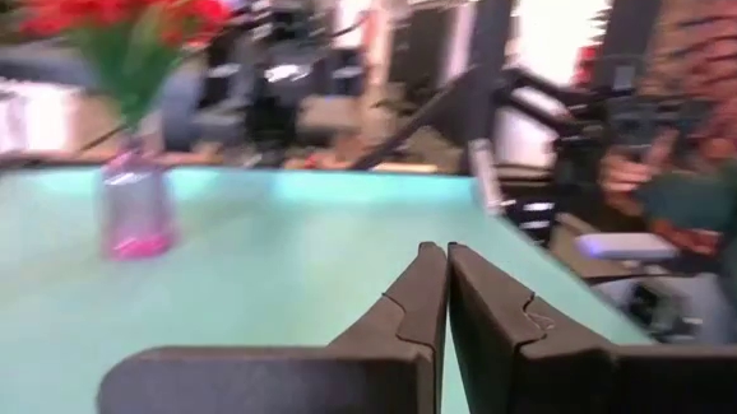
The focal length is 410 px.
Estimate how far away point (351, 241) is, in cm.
54.2
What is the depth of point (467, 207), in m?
0.730
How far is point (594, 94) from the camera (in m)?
0.834
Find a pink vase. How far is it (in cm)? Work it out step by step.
Location: (139, 210)
Endpoints: (139, 138), (139, 257)
Apparent span = 257 − 138 = 119 px
Actual span ≈ 12.6 cm
Depth = focal length × actual span ÷ apparent span = 410 × 12.6 ÷ 119 = 43.4 cm
